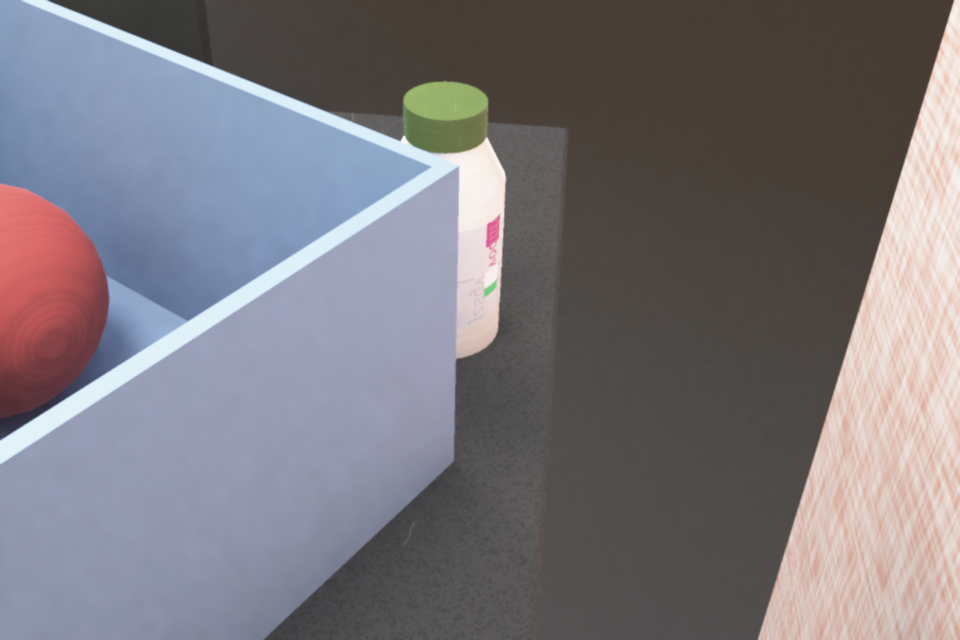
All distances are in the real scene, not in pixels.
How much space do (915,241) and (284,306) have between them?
40.4 centimetres

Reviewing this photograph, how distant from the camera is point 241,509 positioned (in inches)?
11.40

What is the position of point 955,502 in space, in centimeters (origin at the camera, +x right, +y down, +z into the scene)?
(21.2, 8.1, 48.4)

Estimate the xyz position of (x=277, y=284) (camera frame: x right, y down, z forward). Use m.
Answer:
(-0.049, -0.009, 0.265)

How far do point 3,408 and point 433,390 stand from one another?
0.15 m

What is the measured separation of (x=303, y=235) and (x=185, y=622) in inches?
5.26

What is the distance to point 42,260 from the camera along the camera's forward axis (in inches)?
13.98

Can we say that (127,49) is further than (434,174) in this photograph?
Yes

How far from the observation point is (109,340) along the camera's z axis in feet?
1.41

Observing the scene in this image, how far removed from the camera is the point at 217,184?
380 millimetres

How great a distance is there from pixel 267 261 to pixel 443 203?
0.10m

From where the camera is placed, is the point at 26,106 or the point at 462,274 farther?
the point at 26,106

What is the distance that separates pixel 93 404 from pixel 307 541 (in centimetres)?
11.1

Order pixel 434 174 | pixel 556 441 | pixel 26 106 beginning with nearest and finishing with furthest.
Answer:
pixel 434 174 < pixel 26 106 < pixel 556 441

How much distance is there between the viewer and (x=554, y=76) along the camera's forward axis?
2243 mm

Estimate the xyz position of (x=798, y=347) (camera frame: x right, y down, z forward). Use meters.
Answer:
(0.458, 0.040, 1.565)

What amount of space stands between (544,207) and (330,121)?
0.20m

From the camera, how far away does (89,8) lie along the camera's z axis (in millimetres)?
1669

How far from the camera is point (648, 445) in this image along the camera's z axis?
139.7 cm

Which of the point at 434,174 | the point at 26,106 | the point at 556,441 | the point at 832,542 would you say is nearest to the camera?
the point at 434,174

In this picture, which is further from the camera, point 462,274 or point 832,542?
point 832,542

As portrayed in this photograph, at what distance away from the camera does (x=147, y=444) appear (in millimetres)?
249

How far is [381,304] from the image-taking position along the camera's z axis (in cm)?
30.7
